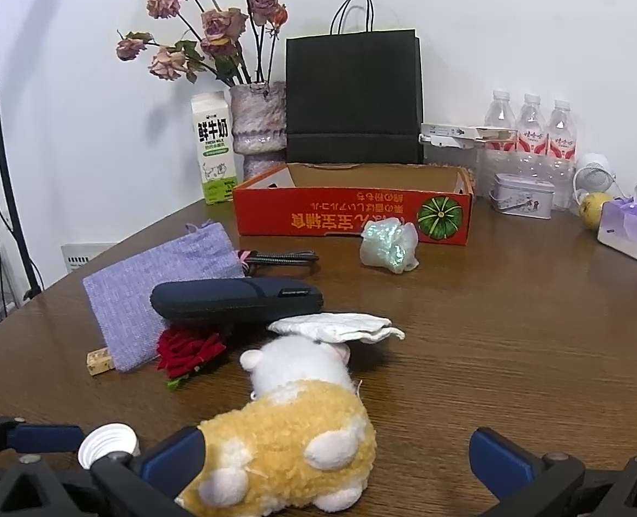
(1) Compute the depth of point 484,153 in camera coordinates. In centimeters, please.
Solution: 69.2cm
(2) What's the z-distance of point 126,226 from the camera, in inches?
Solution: 45.2in
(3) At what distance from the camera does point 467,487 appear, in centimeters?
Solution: 18.0cm
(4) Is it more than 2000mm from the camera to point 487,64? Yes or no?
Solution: no
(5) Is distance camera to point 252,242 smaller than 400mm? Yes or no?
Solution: no
